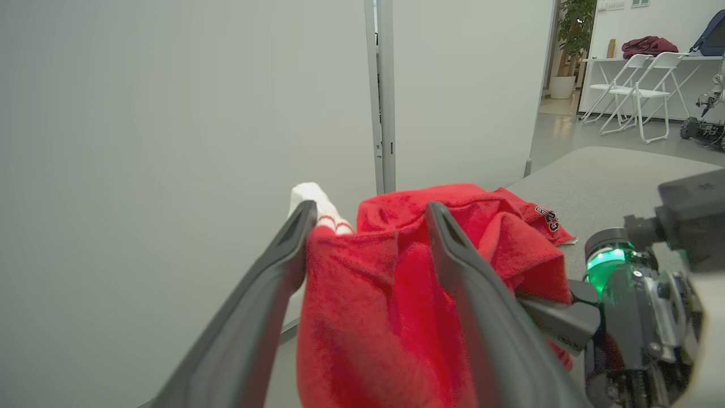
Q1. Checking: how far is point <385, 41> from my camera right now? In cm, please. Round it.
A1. 71 cm

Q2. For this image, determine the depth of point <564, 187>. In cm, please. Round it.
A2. 76 cm

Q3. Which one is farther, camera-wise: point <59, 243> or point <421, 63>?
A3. point <421, 63>

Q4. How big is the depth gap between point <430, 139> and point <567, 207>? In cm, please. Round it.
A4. 26 cm

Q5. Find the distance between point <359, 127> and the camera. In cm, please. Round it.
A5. 73 cm

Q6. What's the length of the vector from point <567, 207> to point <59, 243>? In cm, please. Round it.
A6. 101 cm

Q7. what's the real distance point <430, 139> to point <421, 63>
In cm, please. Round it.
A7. 24 cm

